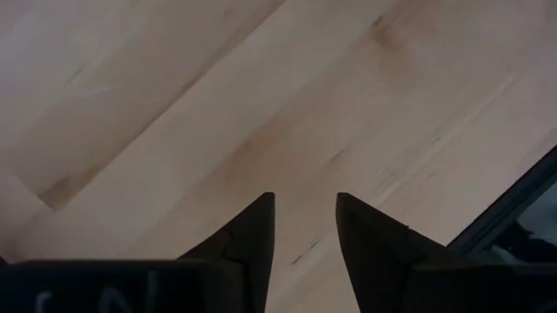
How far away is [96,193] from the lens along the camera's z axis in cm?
17.5

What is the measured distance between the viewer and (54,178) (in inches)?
6.77

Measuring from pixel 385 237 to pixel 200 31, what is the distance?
158 mm

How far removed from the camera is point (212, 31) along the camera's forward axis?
0.559 feet

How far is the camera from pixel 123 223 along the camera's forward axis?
17.8cm

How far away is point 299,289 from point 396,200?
0.296 ft

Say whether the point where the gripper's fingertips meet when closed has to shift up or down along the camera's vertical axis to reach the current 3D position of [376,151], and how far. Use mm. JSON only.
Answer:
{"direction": "up", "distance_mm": 24}

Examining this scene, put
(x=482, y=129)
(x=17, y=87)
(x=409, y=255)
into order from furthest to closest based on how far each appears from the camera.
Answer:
(x=482, y=129) → (x=17, y=87) → (x=409, y=255)

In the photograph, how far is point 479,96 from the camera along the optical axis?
0.617 feet

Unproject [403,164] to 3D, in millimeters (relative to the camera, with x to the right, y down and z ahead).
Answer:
(82, 3, 189)

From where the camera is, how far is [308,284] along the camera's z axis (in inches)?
7.60

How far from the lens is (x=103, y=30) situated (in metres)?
0.17

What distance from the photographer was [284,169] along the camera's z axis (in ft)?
0.60

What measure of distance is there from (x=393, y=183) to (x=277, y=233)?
85mm

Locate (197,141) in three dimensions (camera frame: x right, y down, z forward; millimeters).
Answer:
(-52, -11, 177)

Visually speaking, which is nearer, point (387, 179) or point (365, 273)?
point (365, 273)

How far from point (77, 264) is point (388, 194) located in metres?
0.18

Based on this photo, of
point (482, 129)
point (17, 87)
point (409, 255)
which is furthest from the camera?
point (482, 129)

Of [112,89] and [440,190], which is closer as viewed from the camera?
[112,89]

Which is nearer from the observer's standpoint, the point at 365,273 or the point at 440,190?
the point at 365,273

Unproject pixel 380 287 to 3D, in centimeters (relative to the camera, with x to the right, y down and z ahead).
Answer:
(2.5, 3.2, 7.0)

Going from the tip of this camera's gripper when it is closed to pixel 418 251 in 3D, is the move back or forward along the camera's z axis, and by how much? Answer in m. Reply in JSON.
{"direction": "back", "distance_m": 0.047}

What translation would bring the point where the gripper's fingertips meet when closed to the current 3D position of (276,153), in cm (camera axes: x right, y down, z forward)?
(-1.3, -2.3, 7.2)

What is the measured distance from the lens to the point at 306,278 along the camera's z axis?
0.19m

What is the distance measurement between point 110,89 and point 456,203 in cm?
23.8

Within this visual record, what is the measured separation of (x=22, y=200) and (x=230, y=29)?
166mm

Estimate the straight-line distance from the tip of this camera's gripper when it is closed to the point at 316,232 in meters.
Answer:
0.09
